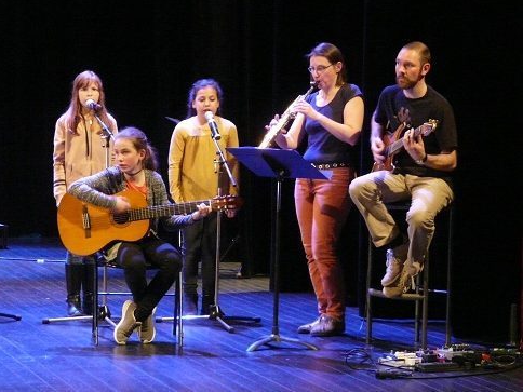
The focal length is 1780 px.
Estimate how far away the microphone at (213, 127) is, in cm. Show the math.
Opposite edges: (208, 111), (217, 140)
Real size across the view ~ 19.5 cm
Size in pixels = sqrt((217 - 208)**2 + (140 - 111)**2) = 30 px
Distance from the camera = focal length * real size / size in pixels = 1780 * 19.5 / 30 = 1157.0 cm
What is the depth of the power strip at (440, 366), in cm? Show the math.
Opposite edges: (414, 367), (459, 366)
Real size across the view ~ 24.8 cm
Size in pixels = sqrt((459 - 414)**2 + (367 - 366)**2) = 45 px
Distance from the camera = focal length * real size / size in pixels = 1780 * 24.8 / 45 = 981.0 cm
